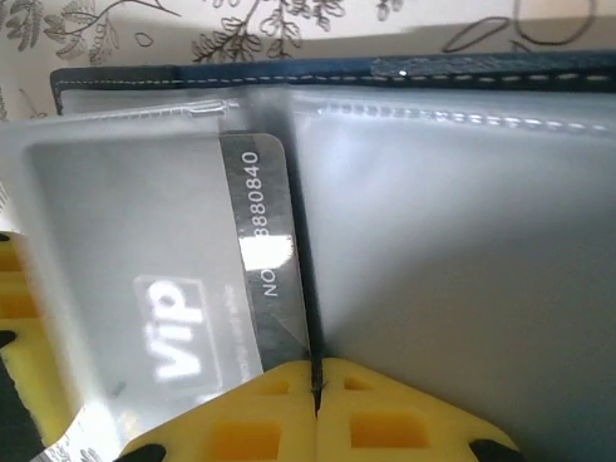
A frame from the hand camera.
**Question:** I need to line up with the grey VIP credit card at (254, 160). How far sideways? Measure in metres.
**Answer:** Just about 0.010 m to the left.

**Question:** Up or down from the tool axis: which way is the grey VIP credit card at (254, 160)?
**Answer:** Move up.

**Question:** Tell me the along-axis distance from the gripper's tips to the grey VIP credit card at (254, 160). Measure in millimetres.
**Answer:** Still 7 mm.

